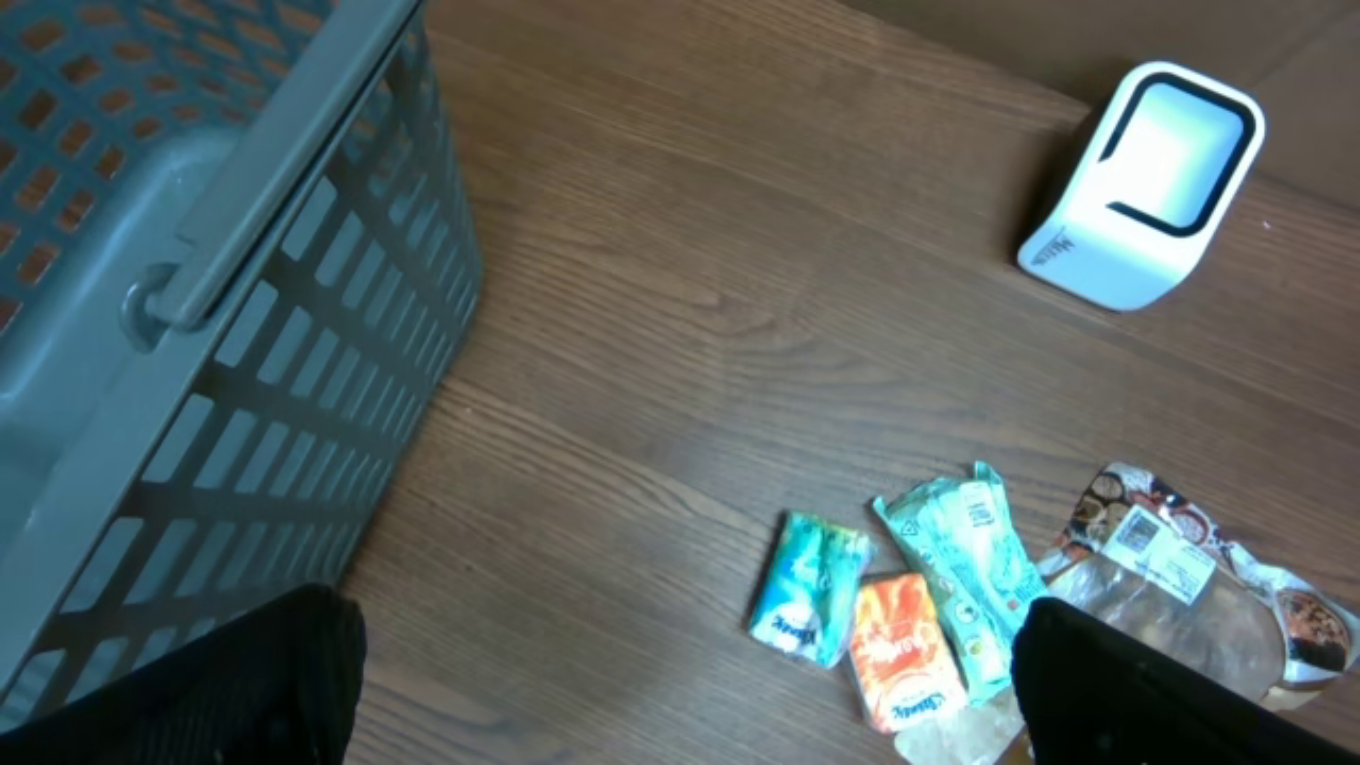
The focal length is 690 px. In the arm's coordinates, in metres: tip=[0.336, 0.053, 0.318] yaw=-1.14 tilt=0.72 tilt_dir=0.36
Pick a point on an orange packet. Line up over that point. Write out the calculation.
Orange packet: pixel (914, 691)
Going straight down, the gripper lands at: (642, 583)
Error right in the picture ≈ 0.149 m
Error up in the picture ≈ -0.055 m
Picture right, in the arm's axes = (cos(yaw), sin(yaw)) = (cos(-1.14), sin(-1.14)) = (0.418, -0.909)
Picture up, in the arm's axes = (-sin(yaw), cos(yaw)) = (0.909, 0.418)
Move = error right × picture right + error up × picture up = 0.149 × (0.418, -0.909) + (-0.055) × (0.909, 0.418) = (0.012, -0.158) m
New position = tip + move = (0.336, 0.053) + (0.012, -0.158) = (0.348, -0.105) m
Distance to move = √(0.012² + (-0.158)²) = 0.158 m
Already lined up (within 0.02 m)? 0.158 ≥ 0.02, so no
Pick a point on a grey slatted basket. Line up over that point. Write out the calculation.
Grey slatted basket: pixel (243, 264)
Going straight down, the gripper lands at: (642, 583)
Error right in the picture ≈ -0.100 m
Error up in the picture ≈ 0.076 m
Picture right, in the arm's axes = (cos(yaw), sin(yaw)) = (cos(-1.14), sin(-1.14)) = (0.418, -0.909)
Picture up, in the arm's axes = (-sin(yaw), cos(yaw)) = (0.909, 0.418)
Move = error right × picture right + error up × picture up = -0.100 × (0.418, -0.909) + 0.076 × (0.909, 0.418) = (0.027, 0.123) m
New position = tip + move = (0.336, 0.053) + (0.027, 0.123) = (0.363, 0.176) m
Distance to move = √(0.027² + 0.123²) = 0.126 m
Already lined up (within 0.02 m)? 0.126 ≥ 0.02, so no
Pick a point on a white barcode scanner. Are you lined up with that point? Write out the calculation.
White barcode scanner: pixel (1116, 245)
Going straight down, the gripper lands at: (642, 583)
Error right in the picture ≈ 0.278 m
Error up in the picture ≈ 0.199 m
Picture right, in the arm's axes = (cos(yaw), sin(yaw)) = (cos(-1.14), sin(-1.14)) = (0.418, -0.909)
Picture up, in the arm's axes = (-sin(yaw), cos(yaw)) = (0.909, 0.418)
Move = error right × picture right + error up × picture up = 0.278 × (0.418, -0.909) + 0.199 × (0.909, 0.418) = (0.297, -0.170) m
New position = tip + move = (0.336, 0.053) + (0.297, -0.170) = (0.633, -0.117) m
Distance to move = √(0.297² + (-0.170)²) = 0.342 m
Lined up (within 0.02 m)? 0.342 ≥ 0.02, so no
